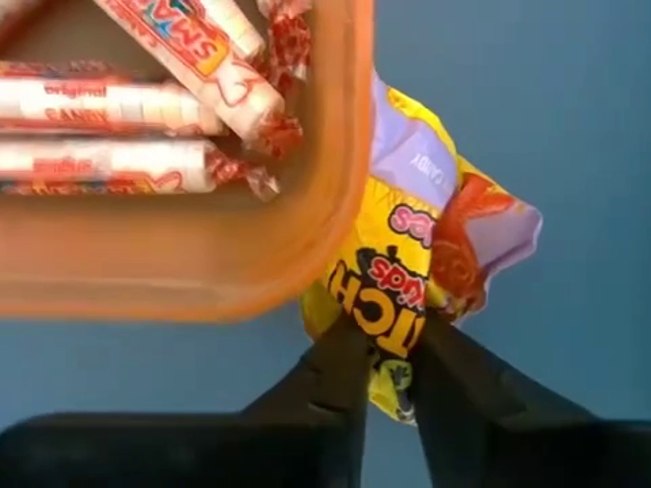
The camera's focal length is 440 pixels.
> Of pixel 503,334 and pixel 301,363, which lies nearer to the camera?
Pixel 301,363
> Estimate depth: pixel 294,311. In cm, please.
12.0 centimeters
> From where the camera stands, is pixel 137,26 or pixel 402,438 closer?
Pixel 137,26
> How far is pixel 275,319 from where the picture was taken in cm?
12.1 centimeters
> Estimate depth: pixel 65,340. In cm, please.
12.2 centimeters
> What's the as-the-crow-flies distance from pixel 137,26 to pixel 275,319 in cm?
7.5 centimeters
